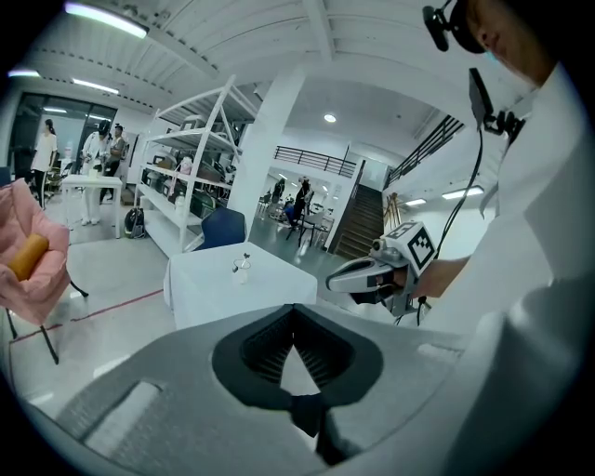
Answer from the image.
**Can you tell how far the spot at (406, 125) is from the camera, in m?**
about 3.93 m

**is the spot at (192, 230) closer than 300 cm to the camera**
yes

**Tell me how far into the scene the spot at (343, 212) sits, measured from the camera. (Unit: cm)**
about 289 cm

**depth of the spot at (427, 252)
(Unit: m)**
about 0.17 m

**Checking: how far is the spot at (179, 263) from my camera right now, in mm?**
about 551 mm

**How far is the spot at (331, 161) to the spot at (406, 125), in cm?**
about 372 cm

